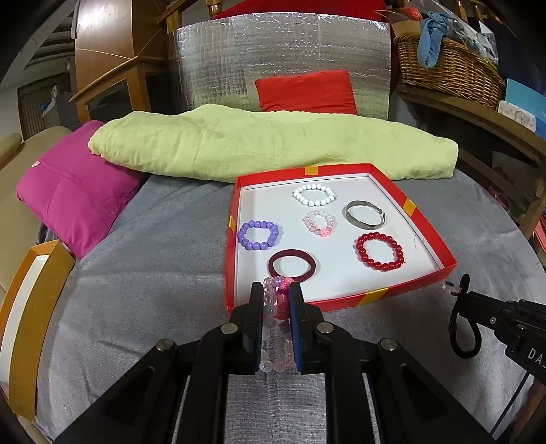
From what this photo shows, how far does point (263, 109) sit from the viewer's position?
0.780 m

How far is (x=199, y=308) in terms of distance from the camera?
0.676 feet

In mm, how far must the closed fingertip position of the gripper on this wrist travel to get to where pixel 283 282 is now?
8

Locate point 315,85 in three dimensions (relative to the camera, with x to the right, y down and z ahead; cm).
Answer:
(17.9, -61.6, 70.1)

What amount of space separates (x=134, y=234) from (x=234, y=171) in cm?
21.5

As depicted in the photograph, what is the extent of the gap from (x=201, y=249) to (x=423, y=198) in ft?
1.350

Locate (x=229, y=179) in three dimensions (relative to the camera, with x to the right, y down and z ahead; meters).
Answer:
(-0.082, -0.103, 0.383)

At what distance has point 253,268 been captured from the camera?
0.787 feet

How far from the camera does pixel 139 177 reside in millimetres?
412

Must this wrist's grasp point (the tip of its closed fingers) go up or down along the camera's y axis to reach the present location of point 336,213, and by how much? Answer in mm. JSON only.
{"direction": "up", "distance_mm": 64}

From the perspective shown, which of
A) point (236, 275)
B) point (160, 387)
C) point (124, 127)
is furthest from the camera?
point (124, 127)

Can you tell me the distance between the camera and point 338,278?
0.712ft

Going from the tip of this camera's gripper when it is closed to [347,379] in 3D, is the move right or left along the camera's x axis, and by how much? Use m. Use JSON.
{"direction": "right", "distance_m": 0.024}

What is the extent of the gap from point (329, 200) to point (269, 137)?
0.174m

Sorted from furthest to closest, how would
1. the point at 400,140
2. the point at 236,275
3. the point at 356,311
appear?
1. the point at 400,140
2. the point at 236,275
3. the point at 356,311

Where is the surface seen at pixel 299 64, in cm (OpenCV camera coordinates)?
(11.9, -74.0, 68.6)

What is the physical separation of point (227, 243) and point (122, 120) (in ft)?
1.365

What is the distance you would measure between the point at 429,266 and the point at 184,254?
1.079 feet

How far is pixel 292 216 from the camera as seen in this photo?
30.7cm

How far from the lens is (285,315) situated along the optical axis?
11.8cm

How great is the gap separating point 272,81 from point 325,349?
95.0cm

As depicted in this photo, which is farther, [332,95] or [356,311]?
[332,95]

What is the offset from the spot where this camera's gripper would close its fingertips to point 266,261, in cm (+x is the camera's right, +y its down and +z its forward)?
(-0.7, -0.2, 11.5)

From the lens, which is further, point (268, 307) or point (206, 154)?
point (206, 154)

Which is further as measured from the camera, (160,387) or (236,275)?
(236,275)

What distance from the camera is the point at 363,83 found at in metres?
0.706

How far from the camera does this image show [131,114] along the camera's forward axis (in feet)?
1.191
